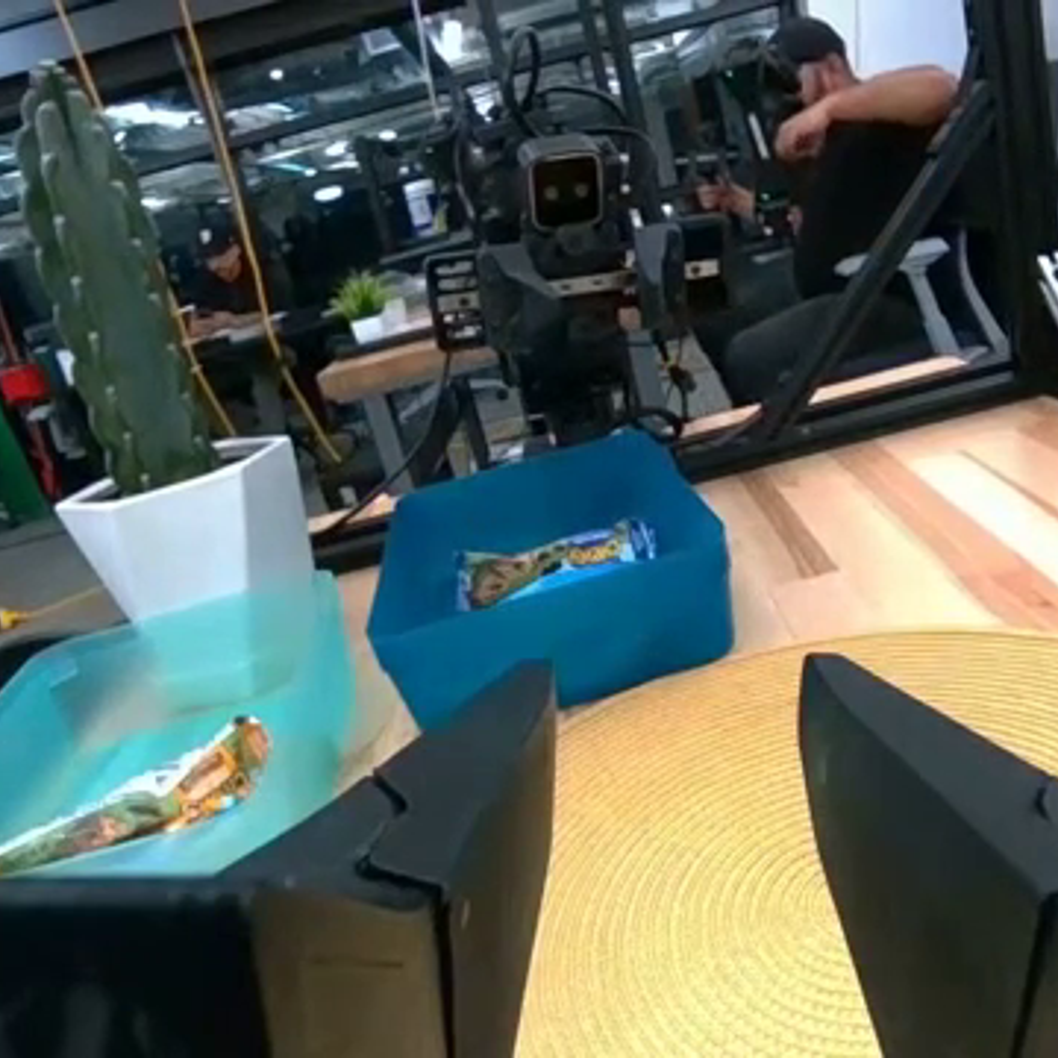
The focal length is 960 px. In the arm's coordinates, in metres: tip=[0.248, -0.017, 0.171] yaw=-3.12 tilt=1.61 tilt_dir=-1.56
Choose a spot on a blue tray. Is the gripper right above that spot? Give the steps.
Blue tray: pixel (627, 627)
Where the gripper would land: below the picture
Gap right in the picture ≈ -0.028 m
Gap up in the picture ≈ 0.335 m
Picture right, in the arm's axes = (cos(yaw), sin(yaw)) = (cos(-3.12), sin(-3.12)) = (-1.000, -0.022)
Picture up, in the arm's axes = (-sin(yaw), cos(yaw)) = (0.022, -1.000)
Move = gap right × picture right + gap up × picture up = -0.028 × (-1.000, -0.022) + 0.335 × (0.022, -1.000) = (0.035, -0.334) m
Target = tip + move = (0.248, -0.017) + (0.035, -0.334) = (0.283, -0.351) m
Length of the move = √(0.035² + (-0.334)²) = 0.336 m
Lined up (within 0.02 m)? 0.336 ≥ 0.02, so no
